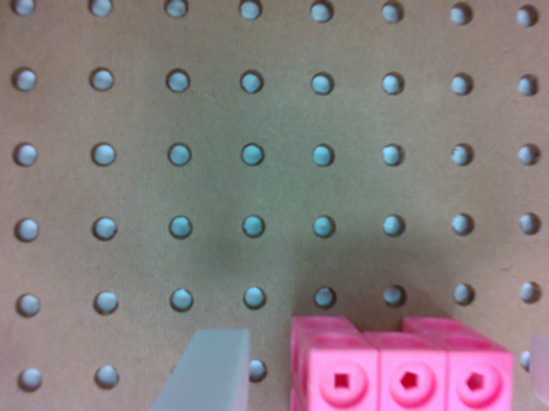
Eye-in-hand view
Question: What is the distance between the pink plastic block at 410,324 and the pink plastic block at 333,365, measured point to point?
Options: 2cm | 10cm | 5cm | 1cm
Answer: 5cm

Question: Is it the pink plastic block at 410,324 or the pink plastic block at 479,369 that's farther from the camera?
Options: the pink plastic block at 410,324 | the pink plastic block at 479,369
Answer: the pink plastic block at 410,324

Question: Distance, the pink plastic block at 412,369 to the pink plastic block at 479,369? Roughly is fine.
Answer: 2cm

